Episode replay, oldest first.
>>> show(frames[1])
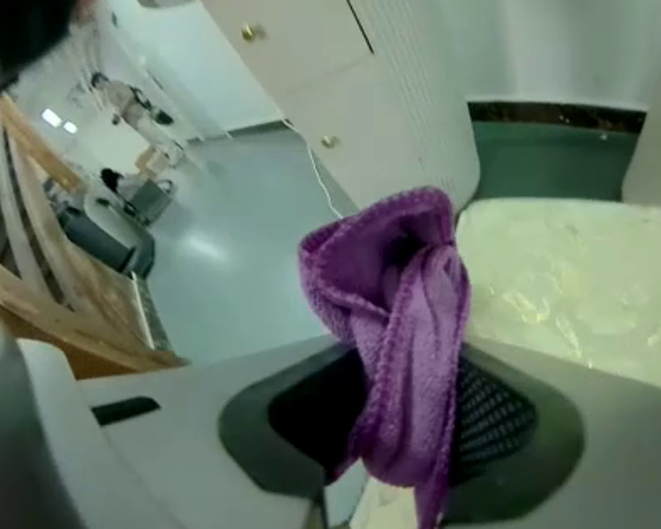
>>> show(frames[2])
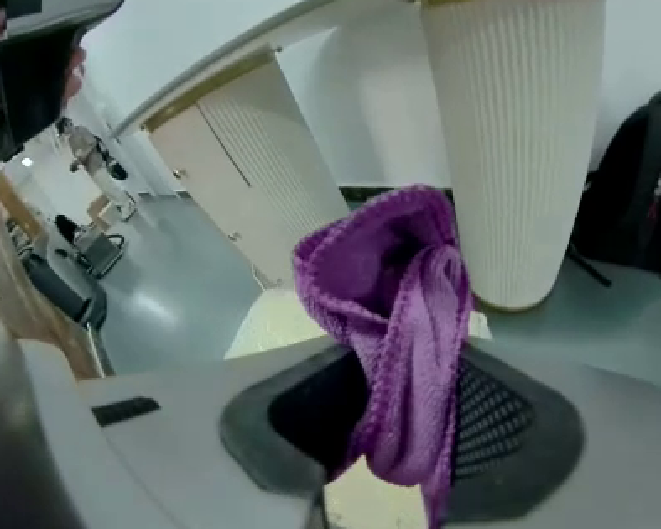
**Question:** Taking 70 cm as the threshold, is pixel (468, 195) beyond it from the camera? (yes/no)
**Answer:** No

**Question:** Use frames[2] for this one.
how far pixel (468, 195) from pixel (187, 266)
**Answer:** Roughly 173.3 cm

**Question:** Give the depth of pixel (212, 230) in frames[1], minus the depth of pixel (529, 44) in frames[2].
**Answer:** 140.1 cm

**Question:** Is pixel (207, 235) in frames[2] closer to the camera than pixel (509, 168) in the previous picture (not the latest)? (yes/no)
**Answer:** No

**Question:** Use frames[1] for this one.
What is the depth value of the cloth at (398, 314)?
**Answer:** Roughly 8.8 cm

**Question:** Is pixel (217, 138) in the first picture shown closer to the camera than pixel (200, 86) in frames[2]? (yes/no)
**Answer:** No

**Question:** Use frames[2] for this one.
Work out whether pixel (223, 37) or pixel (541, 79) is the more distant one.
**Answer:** Pixel (223, 37)

